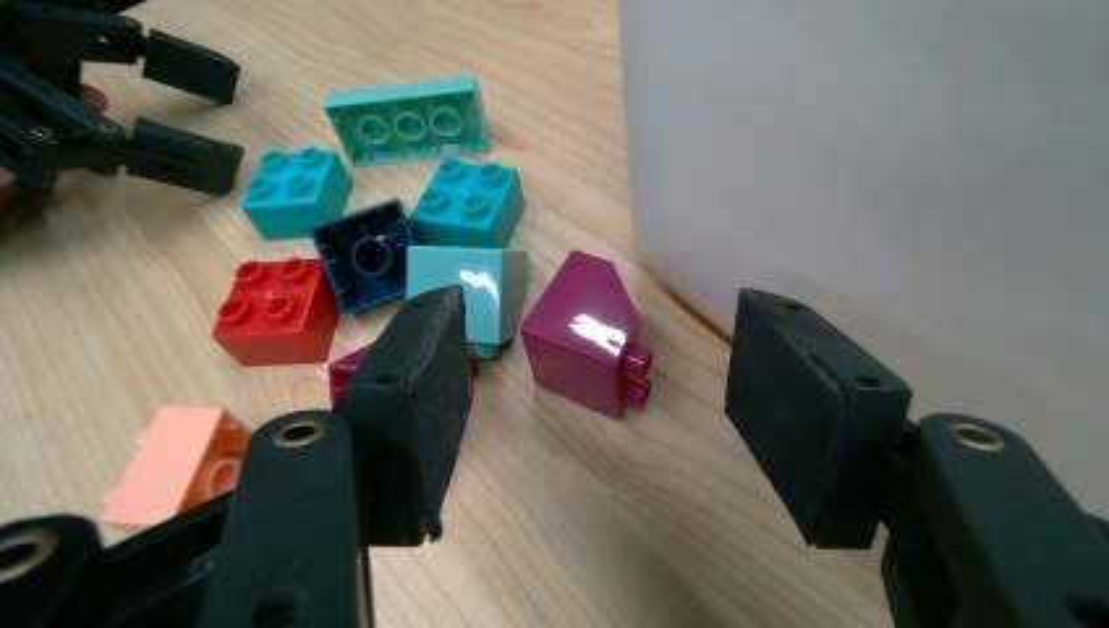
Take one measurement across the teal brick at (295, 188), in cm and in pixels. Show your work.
Real size ≈ 3.5 cm
Edges: (293, 154), (300, 237)
Size in pixels = √((300 - 293)² + (237 - 154)²) = 83 px
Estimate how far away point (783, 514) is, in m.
0.147
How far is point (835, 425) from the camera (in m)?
0.071
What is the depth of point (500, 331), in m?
0.173
